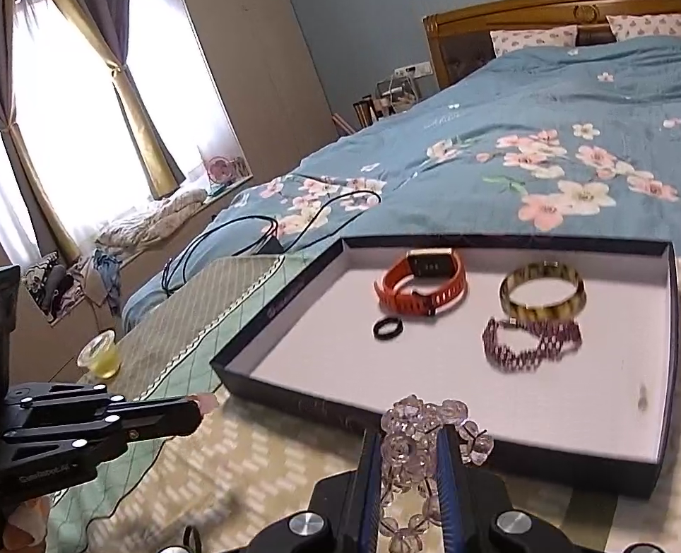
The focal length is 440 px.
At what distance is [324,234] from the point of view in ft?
2.78

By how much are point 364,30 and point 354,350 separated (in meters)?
2.73

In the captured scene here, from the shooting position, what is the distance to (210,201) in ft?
7.97

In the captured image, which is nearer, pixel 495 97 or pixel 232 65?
pixel 495 97

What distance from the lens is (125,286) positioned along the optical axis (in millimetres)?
2065

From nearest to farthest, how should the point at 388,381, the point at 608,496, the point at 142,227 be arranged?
the point at 608,496 < the point at 388,381 < the point at 142,227

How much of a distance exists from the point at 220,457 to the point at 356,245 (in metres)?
0.24

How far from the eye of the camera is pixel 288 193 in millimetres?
1174

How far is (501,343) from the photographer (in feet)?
0.86

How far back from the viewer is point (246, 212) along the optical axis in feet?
3.73

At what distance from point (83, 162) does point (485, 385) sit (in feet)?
8.70

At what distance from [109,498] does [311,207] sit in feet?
2.79

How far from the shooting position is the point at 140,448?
308 mm

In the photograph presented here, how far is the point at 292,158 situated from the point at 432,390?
273.4 centimetres

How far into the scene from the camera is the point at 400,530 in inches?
4.72

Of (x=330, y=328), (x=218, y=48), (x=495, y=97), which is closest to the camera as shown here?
(x=330, y=328)

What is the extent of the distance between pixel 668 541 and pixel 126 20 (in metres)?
3.08

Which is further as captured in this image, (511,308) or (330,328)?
(330,328)

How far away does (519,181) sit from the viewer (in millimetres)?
593

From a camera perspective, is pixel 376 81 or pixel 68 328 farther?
pixel 376 81

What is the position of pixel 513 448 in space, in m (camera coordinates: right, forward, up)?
(0.075, 0.168, -0.074)

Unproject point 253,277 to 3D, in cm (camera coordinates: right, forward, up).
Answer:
(-10.4, 51.3, 0.0)

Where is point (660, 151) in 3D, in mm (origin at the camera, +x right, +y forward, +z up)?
(613, 666, 276)
